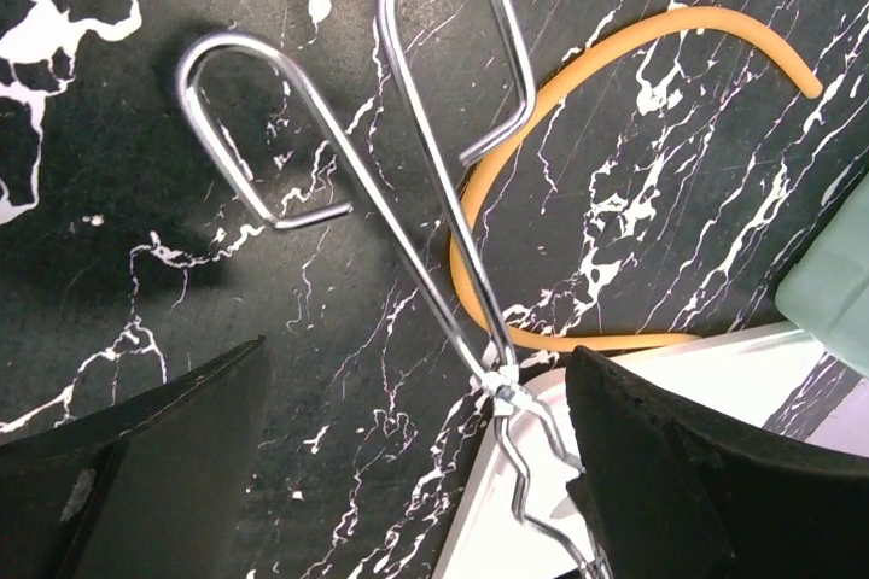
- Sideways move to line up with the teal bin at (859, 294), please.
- Right by 25.1 cm.
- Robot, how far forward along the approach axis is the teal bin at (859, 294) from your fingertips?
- 10.6 cm.
